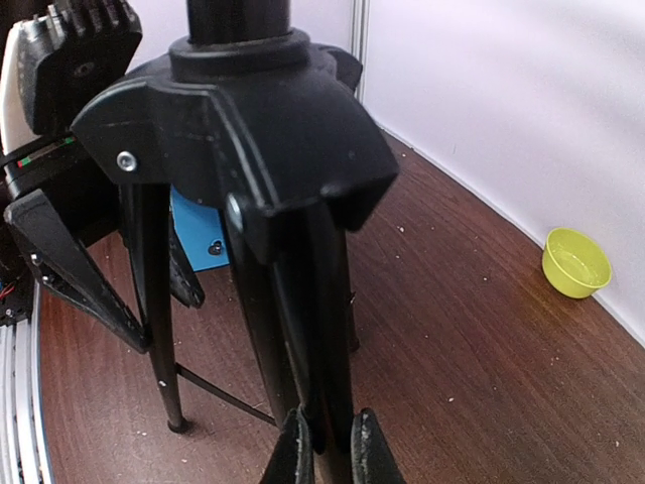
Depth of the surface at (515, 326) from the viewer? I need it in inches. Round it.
14
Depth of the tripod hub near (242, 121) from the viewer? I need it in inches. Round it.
2
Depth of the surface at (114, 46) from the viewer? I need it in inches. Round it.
3
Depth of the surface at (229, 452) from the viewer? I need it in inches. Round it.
10
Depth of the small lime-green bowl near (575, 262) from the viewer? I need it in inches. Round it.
16
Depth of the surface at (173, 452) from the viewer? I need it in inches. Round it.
10
